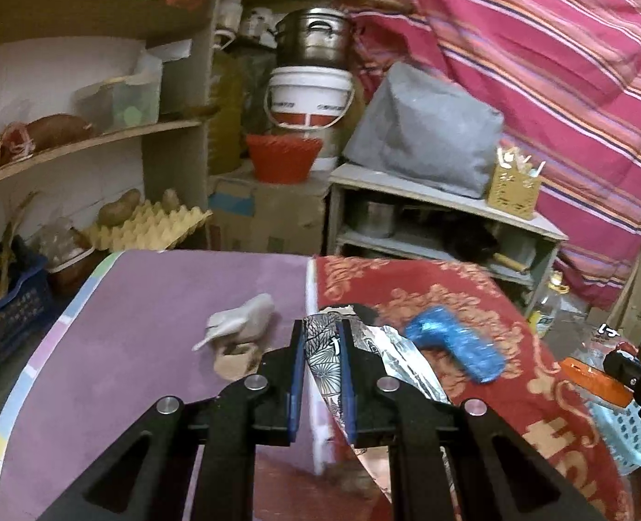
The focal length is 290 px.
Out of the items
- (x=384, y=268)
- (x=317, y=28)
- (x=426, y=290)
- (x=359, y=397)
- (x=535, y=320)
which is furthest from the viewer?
(x=535, y=320)

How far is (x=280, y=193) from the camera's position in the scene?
0.72 metres

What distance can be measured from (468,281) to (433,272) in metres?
0.07

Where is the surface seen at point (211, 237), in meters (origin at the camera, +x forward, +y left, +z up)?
(0.828, 0.334, 0.071)

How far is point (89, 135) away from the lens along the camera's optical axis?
1.213 ft

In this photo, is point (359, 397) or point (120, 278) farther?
point (120, 278)

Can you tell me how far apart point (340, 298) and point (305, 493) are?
0.900 ft

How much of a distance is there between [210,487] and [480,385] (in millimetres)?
323

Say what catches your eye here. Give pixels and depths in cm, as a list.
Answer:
- patterned packet (321, 358): 11.5 cm

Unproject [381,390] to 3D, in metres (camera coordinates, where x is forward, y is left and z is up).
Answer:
(0.071, -0.017, -0.036)

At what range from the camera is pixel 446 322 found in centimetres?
31.2

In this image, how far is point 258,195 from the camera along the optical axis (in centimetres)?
74.0

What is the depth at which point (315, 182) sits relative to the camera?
817 mm

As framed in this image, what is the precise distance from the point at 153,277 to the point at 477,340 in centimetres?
45.3

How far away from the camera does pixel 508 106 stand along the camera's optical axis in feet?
2.61

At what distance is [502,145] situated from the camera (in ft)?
2.85

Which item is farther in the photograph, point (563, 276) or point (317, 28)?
point (563, 276)

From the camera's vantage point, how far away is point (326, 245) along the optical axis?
35.30 inches
